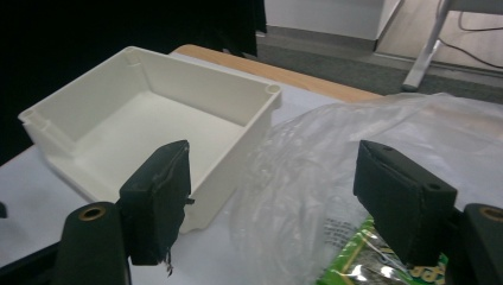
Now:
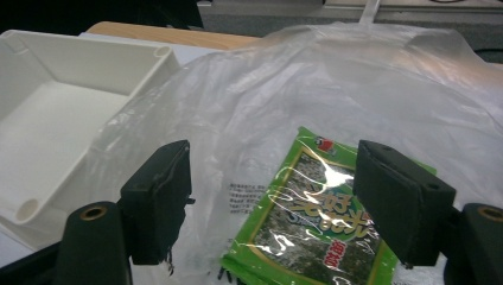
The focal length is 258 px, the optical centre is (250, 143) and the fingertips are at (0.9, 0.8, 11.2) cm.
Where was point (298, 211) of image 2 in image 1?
[388, 254]
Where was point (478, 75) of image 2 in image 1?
out of view
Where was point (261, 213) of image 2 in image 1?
[354, 249]
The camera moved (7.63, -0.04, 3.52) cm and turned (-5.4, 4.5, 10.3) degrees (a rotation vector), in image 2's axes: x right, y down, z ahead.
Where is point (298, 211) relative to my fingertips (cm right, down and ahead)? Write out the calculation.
In image 1: (388, 254)
Lens distortion: small
Without the rotation = (388, 254) rotated by (5.4, -4.5, -10.3) degrees = (373, 200)
Parallax in x = 373 − 298 = 75 px
Pixels from centre = 373 − 250 = 123 px
Depth = (focal length × move right − pixels from centre × move ahead) ÷ parallax = (258 × 7.63 − 123 × 3.52) ÷ 75 = (1968.54 − 432.96) ÷ 75 = 1535.58 ÷ 75 = 20.5 cm
Right of the camera = (x − centre x) × depth ÷ focal length = (298 − 250) × 20.5 ÷ 258 = 3.8 cm
Down from the camera = (y − centre y) × depth ÷ focal length = (211 − 143) × 20.5 ÷ 258 = 5.4 cm
From the fingertips = (right, down, depth) − fingertips = (3.8, 5.4, 20.5) − (0.9, 0.8, 11.2) = (2.9, 4.6, 9.3) cm
Would the fingertips close on that exact spot? no
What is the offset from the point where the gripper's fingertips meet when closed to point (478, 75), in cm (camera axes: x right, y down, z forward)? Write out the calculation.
In image 1: out of view, so can't triangulate
Estimated depth ≈ 18.5 cm
Right of the camera ≈ 16.5 cm
Down from the camera ≈ -4.9 cm
From the fingertips = (right, down, depth) − fingertips = (16.5, -4.9, 18.5) − (0.9, 0.8, 11.2) = (15.6, -5.7, 7.3) cm
Would the fingertips close on that exact spot? no
